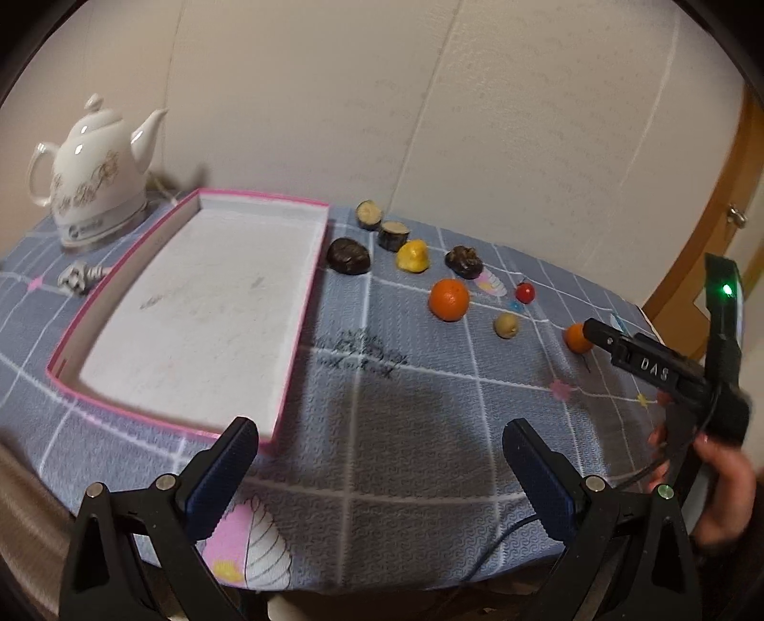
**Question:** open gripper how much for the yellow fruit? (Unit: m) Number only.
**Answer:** 0.037

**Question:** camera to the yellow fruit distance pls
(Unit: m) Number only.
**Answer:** 0.318

